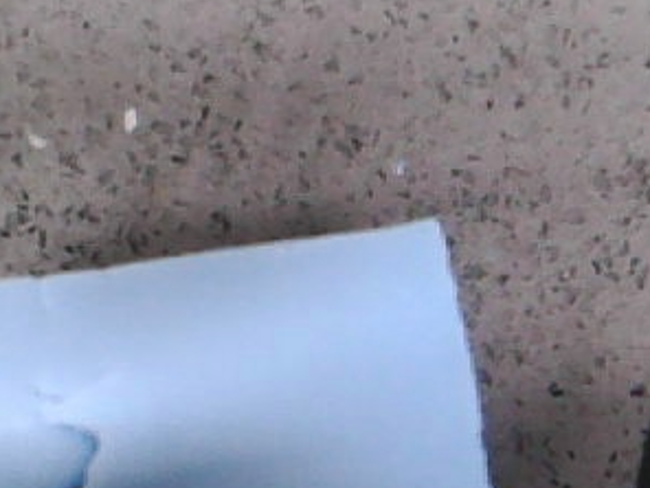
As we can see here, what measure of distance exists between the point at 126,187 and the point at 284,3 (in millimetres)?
42

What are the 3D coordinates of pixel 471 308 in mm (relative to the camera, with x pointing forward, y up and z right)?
(180, -11, 24)

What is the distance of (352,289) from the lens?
0.390 feet

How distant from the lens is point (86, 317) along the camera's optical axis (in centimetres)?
11.6

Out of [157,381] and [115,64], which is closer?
[157,381]

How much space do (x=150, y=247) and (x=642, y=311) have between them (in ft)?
0.273

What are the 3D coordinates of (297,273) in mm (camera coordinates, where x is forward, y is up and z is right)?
(119, -3, -3)

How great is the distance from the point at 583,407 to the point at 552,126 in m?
0.048

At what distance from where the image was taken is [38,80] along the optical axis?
0.592ft

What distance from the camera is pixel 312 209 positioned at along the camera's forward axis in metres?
0.181

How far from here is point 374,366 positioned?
0.385ft

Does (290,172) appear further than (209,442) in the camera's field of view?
Yes

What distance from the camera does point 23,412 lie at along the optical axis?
0.370ft

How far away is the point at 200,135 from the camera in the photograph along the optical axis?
18.1 centimetres

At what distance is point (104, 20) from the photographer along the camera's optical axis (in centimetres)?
18.4

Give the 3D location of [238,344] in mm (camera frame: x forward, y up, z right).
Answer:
(116, -11, -9)

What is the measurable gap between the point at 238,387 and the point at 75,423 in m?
0.018

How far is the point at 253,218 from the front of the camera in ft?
0.588

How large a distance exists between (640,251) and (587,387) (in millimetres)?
25

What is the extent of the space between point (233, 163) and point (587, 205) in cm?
6.1
